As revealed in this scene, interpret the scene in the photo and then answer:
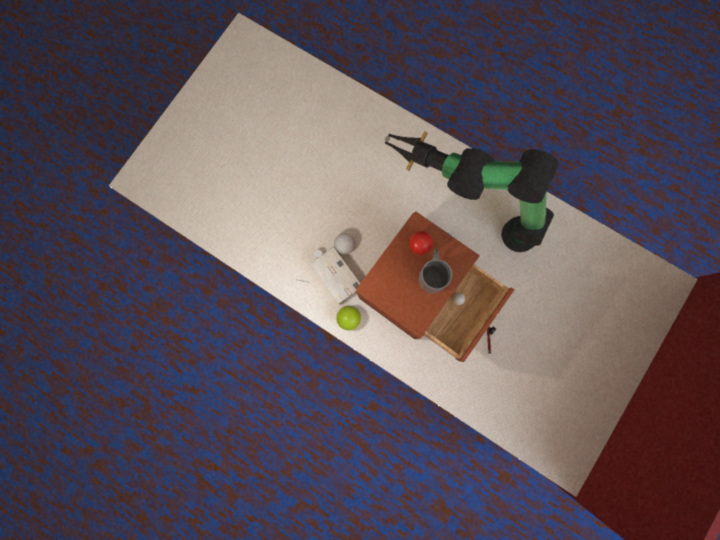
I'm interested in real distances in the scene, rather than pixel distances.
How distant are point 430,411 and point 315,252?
1026mm

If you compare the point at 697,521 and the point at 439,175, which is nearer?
the point at 697,521

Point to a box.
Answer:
(336,275)

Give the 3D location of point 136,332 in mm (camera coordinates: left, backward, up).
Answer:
(1098, -2215, -307)

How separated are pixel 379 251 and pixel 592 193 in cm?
130.2

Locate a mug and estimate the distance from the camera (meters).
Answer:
(435, 274), 1.324 meters

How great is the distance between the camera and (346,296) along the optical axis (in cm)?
150.8

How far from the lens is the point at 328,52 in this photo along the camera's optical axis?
2412 millimetres

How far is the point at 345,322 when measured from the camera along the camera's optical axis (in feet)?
4.852

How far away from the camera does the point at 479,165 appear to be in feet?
3.795

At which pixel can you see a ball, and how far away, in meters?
(345, 243), 1.522 meters

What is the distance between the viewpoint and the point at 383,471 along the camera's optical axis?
206.9 cm

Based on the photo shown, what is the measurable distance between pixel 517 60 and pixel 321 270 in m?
1.676

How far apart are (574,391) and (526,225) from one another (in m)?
0.584

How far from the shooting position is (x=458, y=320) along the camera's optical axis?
55.59 inches

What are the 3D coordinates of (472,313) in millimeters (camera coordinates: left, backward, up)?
(-354, -1414, -137)

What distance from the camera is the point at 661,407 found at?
1.312 meters

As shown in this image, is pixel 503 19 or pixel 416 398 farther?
pixel 503 19

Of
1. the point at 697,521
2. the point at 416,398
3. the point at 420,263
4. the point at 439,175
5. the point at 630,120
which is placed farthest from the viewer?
the point at 630,120

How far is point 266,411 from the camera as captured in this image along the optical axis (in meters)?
2.131
